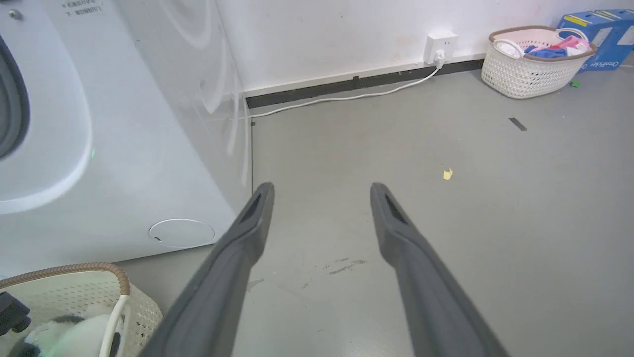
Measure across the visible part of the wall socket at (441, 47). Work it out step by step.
True size ≈ 9.9 cm
Opposite edges: (425, 45), (453, 49)
Size in the image = √((453 − 425)² + (49 − 45)²) = 28 px
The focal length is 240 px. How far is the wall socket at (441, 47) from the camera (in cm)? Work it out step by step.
Distance = focal length × true size / size in the image = 240 × 9.9 / 28 = 84.9 cm
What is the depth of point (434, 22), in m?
0.769
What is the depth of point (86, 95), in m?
0.239
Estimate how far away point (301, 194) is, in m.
0.610
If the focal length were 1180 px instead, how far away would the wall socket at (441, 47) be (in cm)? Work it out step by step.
Distance = focal length × true size / size in the image = 1180 × 9.9 / 28 = 417.2 cm
